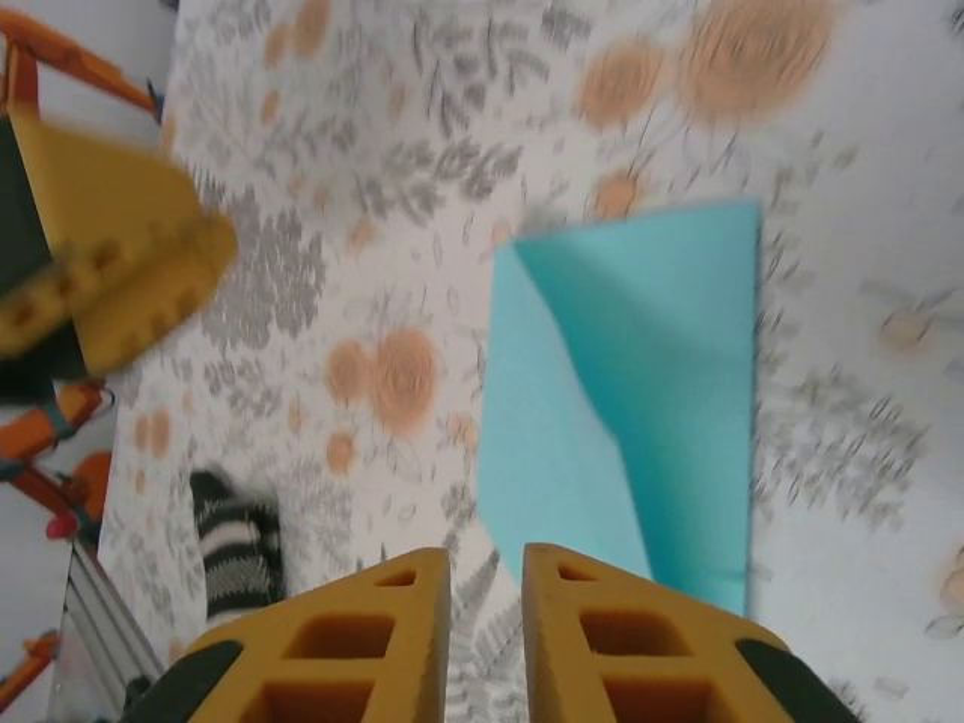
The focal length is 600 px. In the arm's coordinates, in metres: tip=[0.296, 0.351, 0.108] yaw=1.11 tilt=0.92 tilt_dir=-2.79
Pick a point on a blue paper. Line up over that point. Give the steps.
Blue paper: at (618, 445)
Spot straight below the gripper: (723, 514)
Error right in the image ≈ -0.032 m
Error up in the image ≈ 0.018 m
Image right, in the arm's axes = (cos(yaw), sin(yaw)) = (cos(1.11), sin(1.11)) = (0.445, 0.896)
Image up, in the arm's axes = (-sin(yaw), cos(yaw)) = (-0.896, 0.445)
Move = error right × image right + error up × image up = -0.032 × (0.445, 0.896) + 0.018 × (-0.896, 0.445) = (-0.030, -0.021) m
New position = tip + move = (0.296, 0.351) + (-0.030, -0.021) = (0.266, 0.330) m
Length of the move = √((-0.030)² + (-0.021)²) = 0.037 m
Already lined up (within 0.02 m)? 0.037 ≥ 0.02, so no
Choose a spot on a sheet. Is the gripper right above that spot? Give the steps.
Sheet: at (380, 142)
Spot straight below the gripper: (723, 514)
Error right in the image ≈ -0.153 m
Error up in the image ≈ 0.160 m
Image right, in the arm's axes = (cos(yaw), sin(yaw)) = (cos(1.11), sin(1.11)) = (0.445, 0.896)
Image up, in the arm's axes = (-sin(yaw), cos(yaw)) = (-0.896, 0.445)
Move = error right × image right + error up × image up = -0.153 × (0.445, 0.896) + 0.160 × (-0.896, 0.445) = (-0.211, -0.066) m
New position = tip + move = (0.296, 0.351) + (-0.211, -0.066) = (0.085, 0.285) m
Length of the move = √((-0.211)² + (-0.066)²) = 0.221 m
Lined up (within 0.02 m)? 0.221 ≥ 0.02, so no
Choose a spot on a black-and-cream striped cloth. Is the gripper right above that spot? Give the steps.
Black-and-cream striped cloth: at (238, 533)
Spot straight below the gripper: (723, 514)
Error right in the image ≈ -0.252 m
Error up in the image ≈ -0.030 m
Image right, in the arm's axes = (cos(yaw), sin(yaw)) = (cos(1.11), sin(1.11)) = (0.445, 0.896)
Image up, in the arm's axes = (-sin(yaw), cos(yaw)) = (-0.896, 0.445)
Move = error right × image right + error up × image up = -0.252 × (0.445, 0.896) + (-0.030) × (-0.896, 0.445) = (-0.085, -0.239) m
New position = tip + move = (0.296, 0.351) + (-0.085, -0.239) = (0.211, 0.112) m
Length of the move = √((-0.085)² + (-0.239)²) = 0.254 m
Lined up (within 0.02 m)? 0.254 ≥ 0.02, so no
